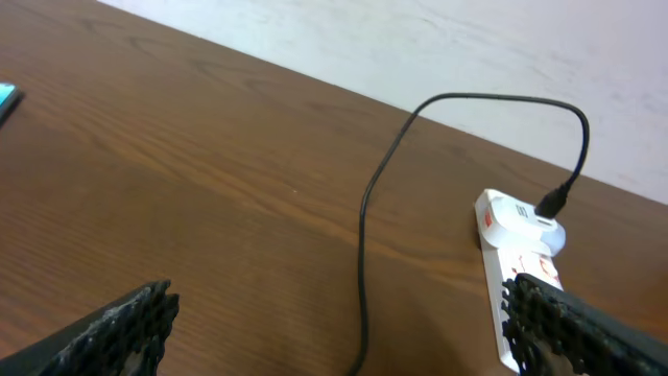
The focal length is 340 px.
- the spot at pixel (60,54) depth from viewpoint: 462 mm
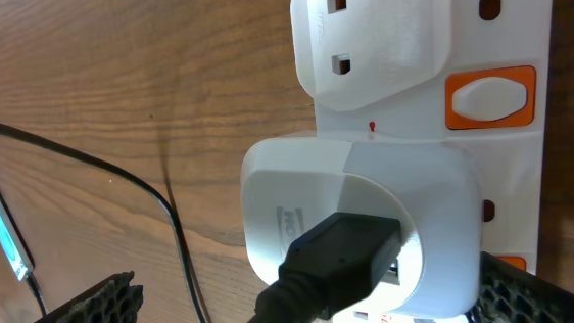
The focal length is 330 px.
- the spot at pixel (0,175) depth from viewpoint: 411 mm
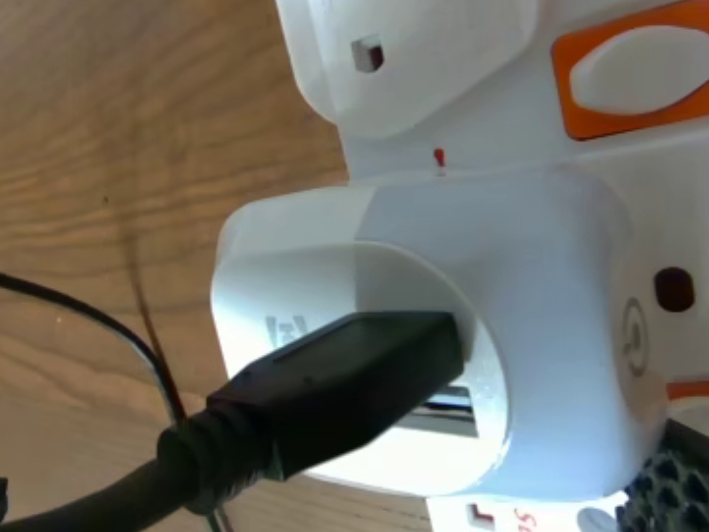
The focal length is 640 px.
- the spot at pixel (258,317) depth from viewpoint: 102 mm
